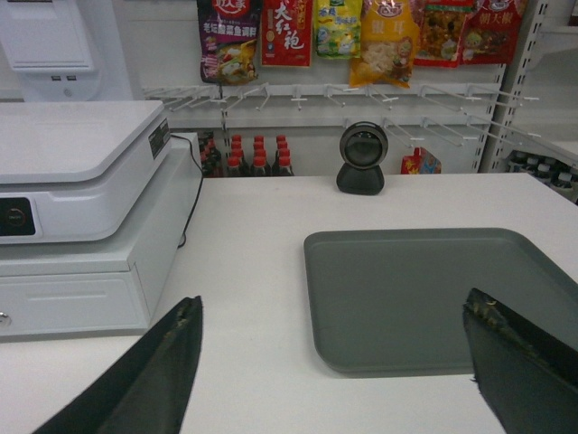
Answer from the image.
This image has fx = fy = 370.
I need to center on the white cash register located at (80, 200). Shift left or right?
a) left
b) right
a) left
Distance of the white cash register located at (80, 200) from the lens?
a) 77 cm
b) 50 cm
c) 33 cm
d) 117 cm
c) 33 cm
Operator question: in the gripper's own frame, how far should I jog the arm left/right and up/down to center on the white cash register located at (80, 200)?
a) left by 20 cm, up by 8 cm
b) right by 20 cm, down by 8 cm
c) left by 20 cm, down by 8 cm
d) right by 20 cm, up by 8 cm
c) left by 20 cm, down by 8 cm
